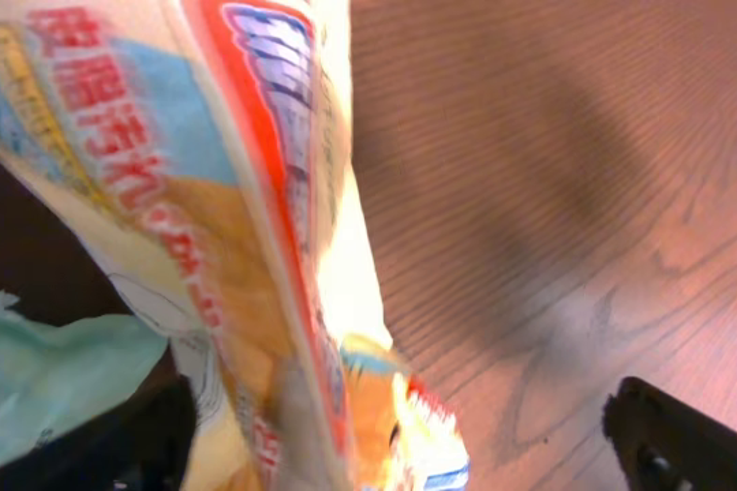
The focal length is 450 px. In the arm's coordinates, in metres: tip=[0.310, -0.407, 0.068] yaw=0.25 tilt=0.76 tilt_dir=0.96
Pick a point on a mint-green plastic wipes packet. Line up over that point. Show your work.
Mint-green plastic wipes packet: at (49, 375)
Going straight down, the gripper lands at: (275, 343)
Gap right in the picture ≈ -0.061 m
Gap up in the picture ≈ 0.003 m
Picture right, in the arm's axes = (cos(yaw), sin(yaw)) = (cos(0.25), sin(0.25)) = (0.969, 0.247)
Picture up, in the arm's axes = (-sin(yaw), cos(yaw)) = (-0.247, 0.969)
Move = gap right × picture right + gap up × picture up = -0.061 × (0.969, 0.247) + 0.003 × (-0.247, 0.969) = (-0.060, -0.012) m
Target = tip + move = (0.310, -0.407) + (-0.060, -0.012) = (0.250, -0.419) m
Length of the move = √((-0.060)² + (-0.012)²) = 0.061 m
Already lined up (within 0.02 m)? 0.061 ≥ 0.02, so no
